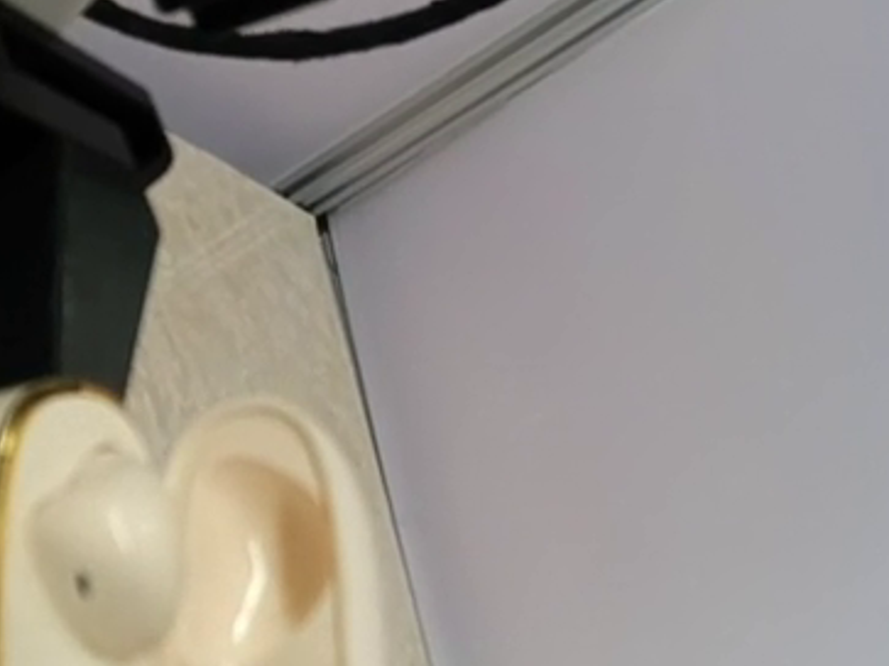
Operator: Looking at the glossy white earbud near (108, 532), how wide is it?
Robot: about 1.2 cm
